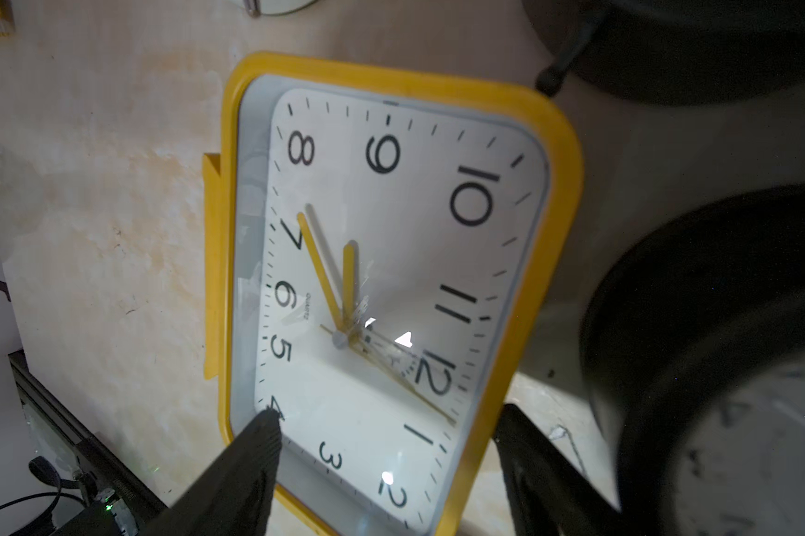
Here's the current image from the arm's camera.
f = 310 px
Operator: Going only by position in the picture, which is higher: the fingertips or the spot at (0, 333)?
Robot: the spot at (0, 333)
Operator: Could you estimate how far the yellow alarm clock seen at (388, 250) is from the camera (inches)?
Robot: 3.7
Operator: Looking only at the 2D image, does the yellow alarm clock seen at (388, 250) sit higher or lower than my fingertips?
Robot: higher
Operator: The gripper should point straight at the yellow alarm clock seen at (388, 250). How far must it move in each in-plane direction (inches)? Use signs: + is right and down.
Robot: [+0.0, -1.8]
